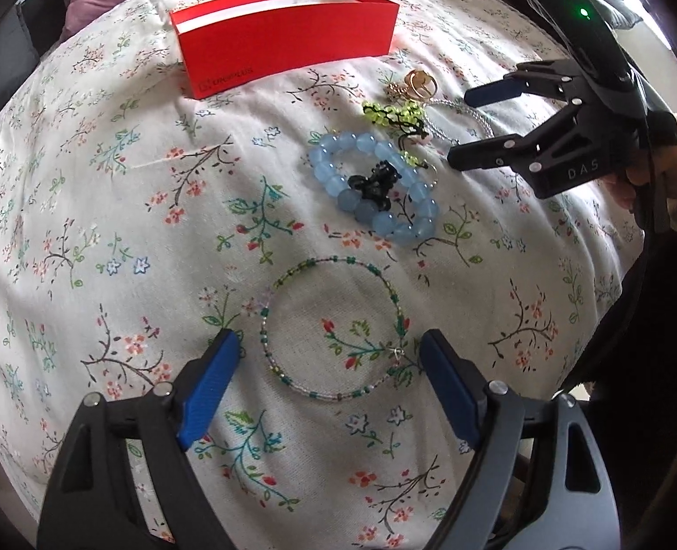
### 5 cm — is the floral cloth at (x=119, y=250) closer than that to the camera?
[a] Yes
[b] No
[b] No

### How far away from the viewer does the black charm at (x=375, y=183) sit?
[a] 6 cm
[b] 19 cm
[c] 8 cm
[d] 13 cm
[d] 13 cm

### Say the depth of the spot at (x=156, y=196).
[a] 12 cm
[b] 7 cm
[a] 12 cm

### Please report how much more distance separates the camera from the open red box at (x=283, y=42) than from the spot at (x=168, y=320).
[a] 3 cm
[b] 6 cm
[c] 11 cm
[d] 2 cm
[a] 3 cm

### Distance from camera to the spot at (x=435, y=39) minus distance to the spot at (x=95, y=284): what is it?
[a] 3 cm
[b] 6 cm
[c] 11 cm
[c] 11 cm

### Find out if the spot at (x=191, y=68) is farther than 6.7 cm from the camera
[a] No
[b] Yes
[b] Yes

